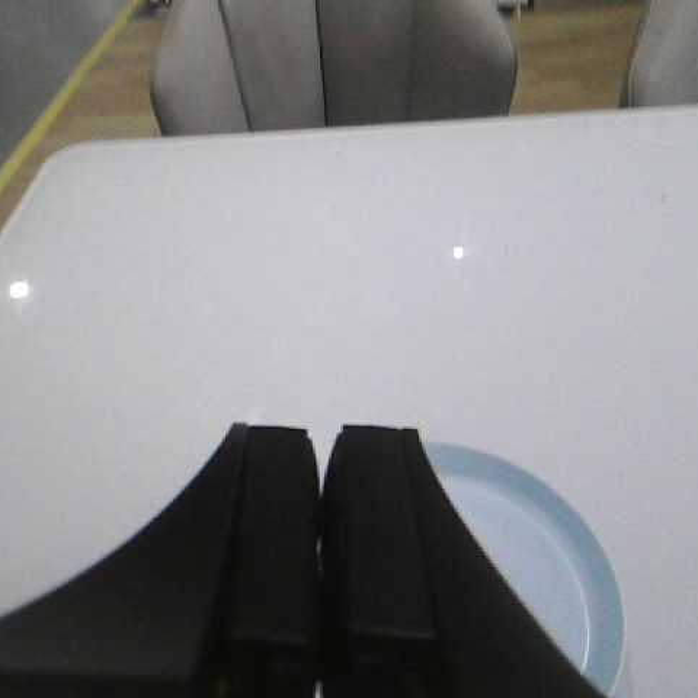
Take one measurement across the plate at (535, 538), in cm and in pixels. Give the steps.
True size: about 14.0 cm
Edge pixels: (468, 448), (623, 654)
Size in the image = sqrt((623 - 468)^2 + (654 - 448)^2) = 258 px
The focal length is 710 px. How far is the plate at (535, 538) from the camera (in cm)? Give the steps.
Depth = focal length * true size / size in the image = 710 * 14.0 / 258 = 38.5 cm
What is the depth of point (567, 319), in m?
0.544
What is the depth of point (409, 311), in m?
0.564
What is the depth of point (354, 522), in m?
0.088
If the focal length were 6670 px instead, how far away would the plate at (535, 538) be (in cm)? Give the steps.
Depth = focal length * true size / size in the image = 6670 * 14.0 / 258 = 361.9 cm
